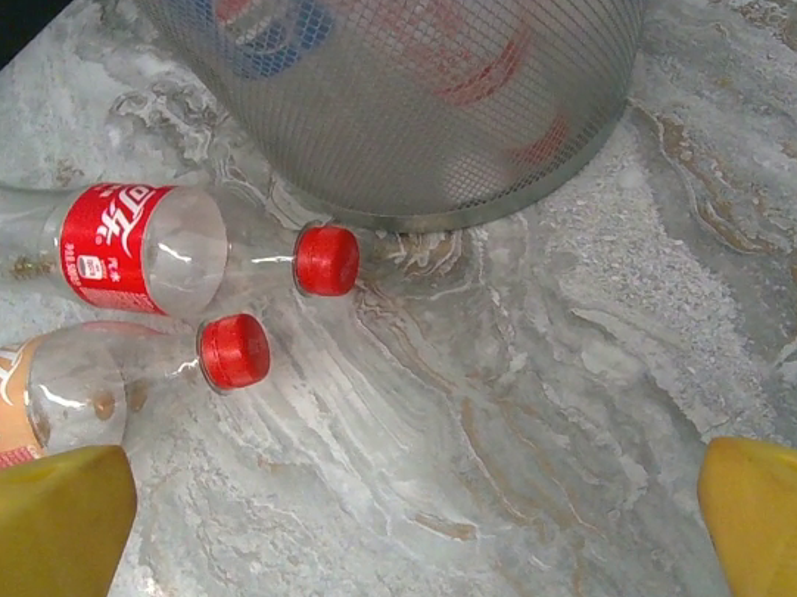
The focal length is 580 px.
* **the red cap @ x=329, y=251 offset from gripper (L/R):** left: 3.4 centimeters
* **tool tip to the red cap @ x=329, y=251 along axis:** 14.6 centimeters
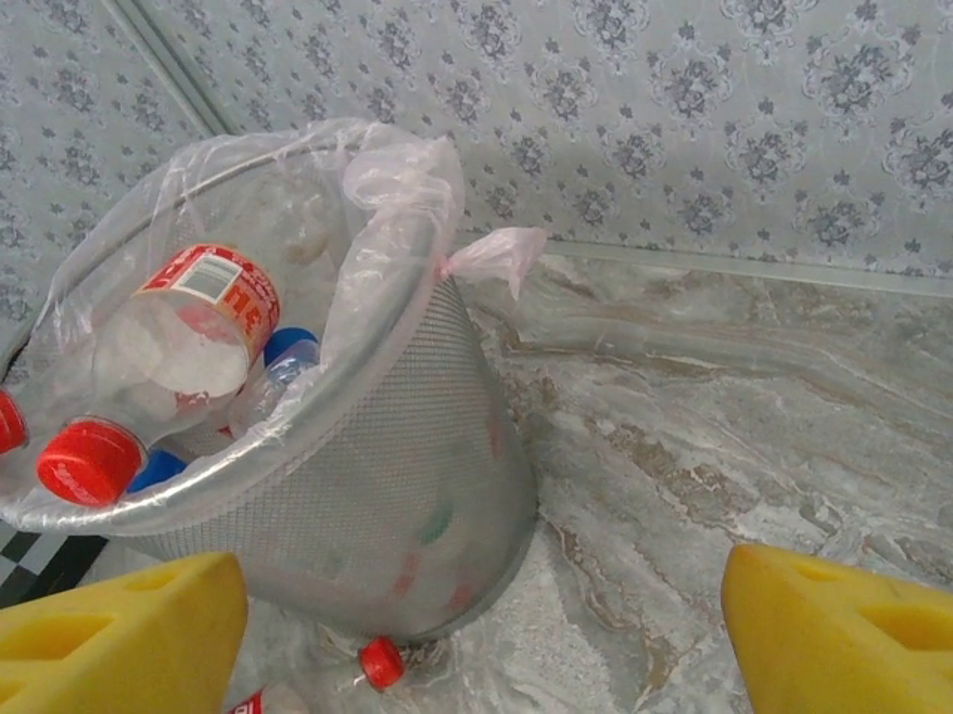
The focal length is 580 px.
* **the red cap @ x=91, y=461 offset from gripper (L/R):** left: 13.6 centimeters
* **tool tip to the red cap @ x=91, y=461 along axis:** 9.8 centimeters
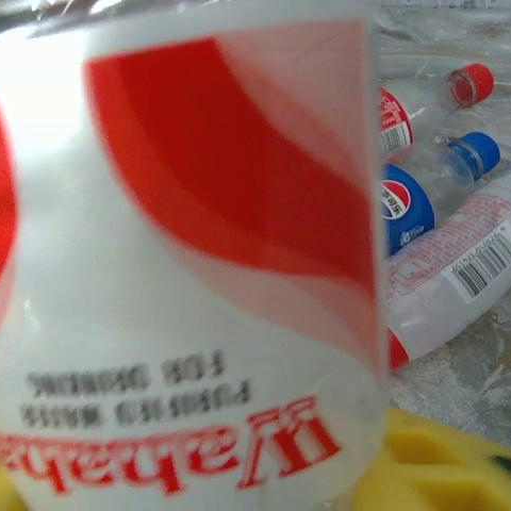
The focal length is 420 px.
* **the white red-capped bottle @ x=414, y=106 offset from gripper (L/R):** right: 16.4 centimeters
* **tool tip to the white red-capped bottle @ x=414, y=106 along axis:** 25.6 centimeters
